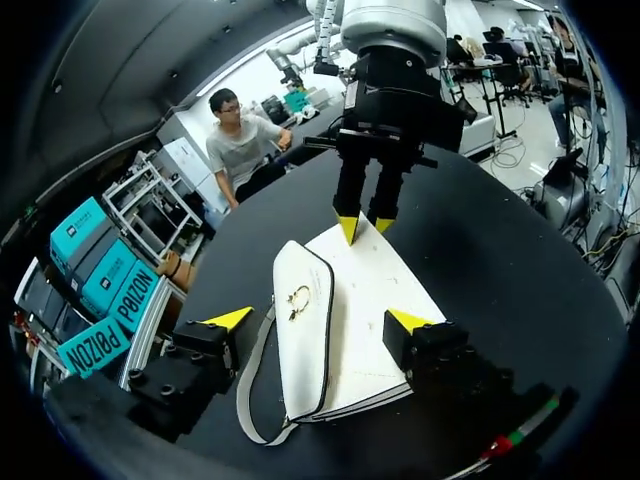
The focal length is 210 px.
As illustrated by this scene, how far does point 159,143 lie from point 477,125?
579.8 centimetres

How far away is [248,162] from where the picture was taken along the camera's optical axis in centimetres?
139.7

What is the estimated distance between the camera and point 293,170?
70.0 centimetres

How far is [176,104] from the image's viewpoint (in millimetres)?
3310

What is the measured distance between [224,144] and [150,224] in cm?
225.4

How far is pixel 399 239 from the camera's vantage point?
0.25 meters

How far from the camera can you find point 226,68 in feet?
10.62

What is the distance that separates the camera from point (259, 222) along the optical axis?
0.53 m

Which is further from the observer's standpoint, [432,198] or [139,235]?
[139,235]

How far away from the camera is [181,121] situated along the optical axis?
3.49 metres

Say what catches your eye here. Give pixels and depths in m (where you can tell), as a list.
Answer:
- bag (300, 341)
- strap (243, 399): 0.184 m

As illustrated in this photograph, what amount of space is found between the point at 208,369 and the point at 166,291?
1.03 meters

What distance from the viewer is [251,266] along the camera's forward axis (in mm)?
392

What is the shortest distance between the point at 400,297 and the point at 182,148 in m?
4.79

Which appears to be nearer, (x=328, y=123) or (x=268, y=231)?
(x=268, y=231)

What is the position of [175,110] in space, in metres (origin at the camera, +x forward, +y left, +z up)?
(3.378, 3.338, 2.953)

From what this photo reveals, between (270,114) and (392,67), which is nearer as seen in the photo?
(392,67)

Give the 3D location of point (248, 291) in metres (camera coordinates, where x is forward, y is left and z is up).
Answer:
(0.339, 0.121, -0.091)
